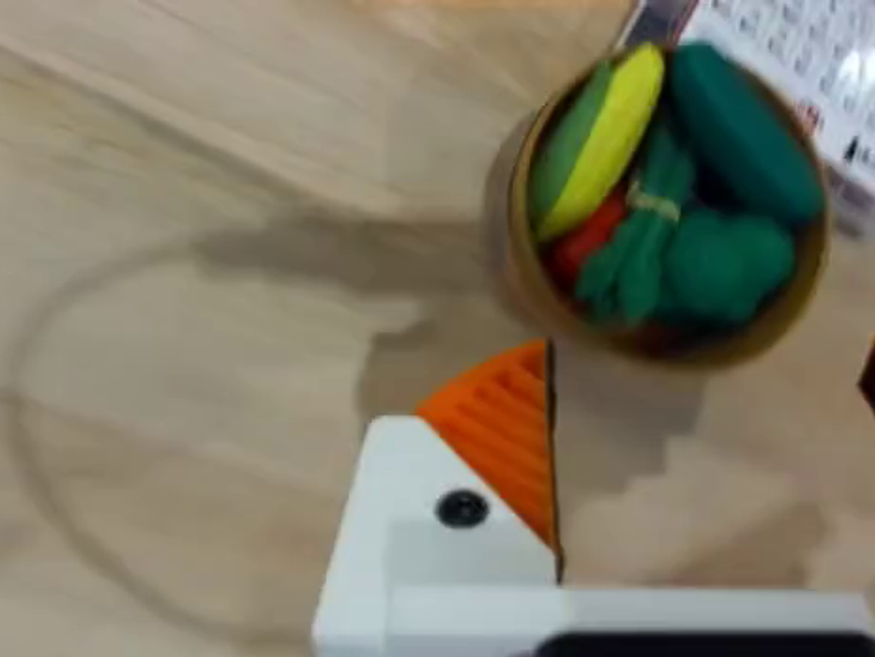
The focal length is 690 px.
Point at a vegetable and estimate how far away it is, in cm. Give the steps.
Position in the image: (743, 131)
Edge pixels: (672, 61), (818, 214)
Size in the image = sqrt((818 - 672)^2 + (214 - 61)^2) = 211 px
True size ≈ 9.0 cm
Depth = focal length * true size / size in the image = 690 * 9.0 / 211 = 29.4 cm
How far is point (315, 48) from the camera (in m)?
0.329
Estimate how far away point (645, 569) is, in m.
0.379
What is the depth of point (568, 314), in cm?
27.6
